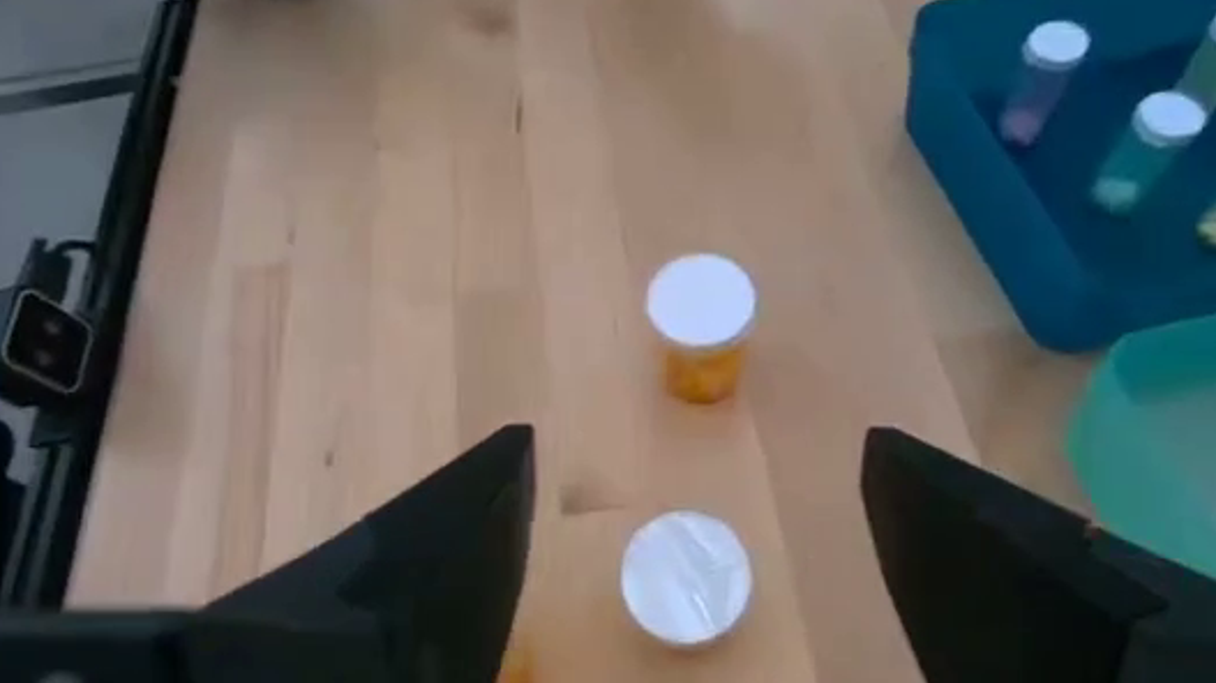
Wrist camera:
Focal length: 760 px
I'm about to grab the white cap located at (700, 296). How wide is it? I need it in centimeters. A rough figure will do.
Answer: About 4cm.
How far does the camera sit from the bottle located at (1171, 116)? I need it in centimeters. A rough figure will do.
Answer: About 34cm.
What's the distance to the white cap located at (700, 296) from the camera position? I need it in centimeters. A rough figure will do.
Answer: About 31cm.
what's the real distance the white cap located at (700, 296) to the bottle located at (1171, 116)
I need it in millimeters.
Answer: About 234mm.
